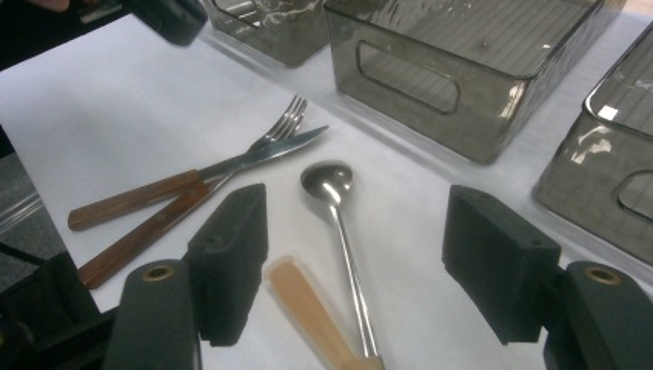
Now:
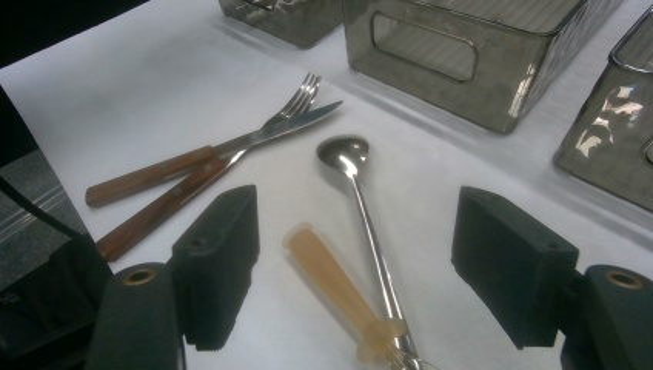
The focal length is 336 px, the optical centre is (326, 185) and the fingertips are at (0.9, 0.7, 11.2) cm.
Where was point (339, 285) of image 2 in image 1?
[317, 322]
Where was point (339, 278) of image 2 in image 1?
[318, 315]
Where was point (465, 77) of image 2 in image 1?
[448, 109]
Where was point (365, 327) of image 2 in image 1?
[342, 366]
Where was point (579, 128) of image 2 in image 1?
[558, 164]
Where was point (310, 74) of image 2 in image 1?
[296, 97]
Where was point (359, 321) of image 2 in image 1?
[336, 360]
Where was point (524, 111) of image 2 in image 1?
[505, 143]
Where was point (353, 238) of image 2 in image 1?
[334, 270]
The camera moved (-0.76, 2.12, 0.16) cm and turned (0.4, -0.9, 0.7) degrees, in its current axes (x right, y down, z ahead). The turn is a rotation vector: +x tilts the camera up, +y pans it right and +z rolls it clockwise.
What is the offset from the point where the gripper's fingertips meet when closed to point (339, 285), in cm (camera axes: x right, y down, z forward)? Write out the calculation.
Match in image 1: (317, 322)
Lens distortion: small
Corrected for the turn = (317, 322) rotated by (-0.4, 0.9, -0.7) degrees = (324, 325)
Disparity in y = 325 - 285 = 40 px
Pixels from centre = 325 - 185 = 140 px
Depth = (focal length * move down - pixels from centre * move ahead) / disparity = (336 * 2.12 - 140 * 0.16) / 40 = (712.32 - 22.4) / 40 = 689.92 / 40 = 17.2 cm
Right of the camera = (x - centre x) * depth / focal length = (339 - 326) * 17.2 / 336 = 0.7 cm
Down from the camera = (y - centre y) * depth / focal length = (285 - 185) * 17.2 / 336 = 5.1 cm
Offset = (right, down, depth) - fingertips = (0.7, 5.1, 17.2) - (0.9, 0.7, 11.2) = (-0.2, 4.4, 6.0) cm
Would closing now pinch that exact spot? no
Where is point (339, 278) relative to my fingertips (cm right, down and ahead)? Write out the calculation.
Match in image 1: (318, 315)
Lens distortion: small
Corrected for the turn = (318, 315) rotated by (-0.4, 0.9, -0.7) degrees = (325, 318)
Disparity in y = 318 - 278 = 40 px
Pixels from centre = 318 - 185 = 133 px
Depth = (focal length * move down - pixels from centre * move ahead) / disparity = (336 * 2.12 - 133 * 0.16) / 40 = (712.32 - 21.28) / 40 = 691.04 / 40 = 17.3 cm
Right of the camera = (x - centre x) * depth / focal length = (339 - 326) * 17.3 / 336 = 0.7 cm
Down from the camera = (y - centre y) * depth / focal length = (278 - 185) * 17.3 / 336 = 4.8 cm
Offset = (right, down, depth) - fingertips = (0.7, 4.8, 17.3) - (0.9, 0.7, 11.2) = (-0.2, 4.1, 6.1) cm
Would closing now pinch that exact spot? no
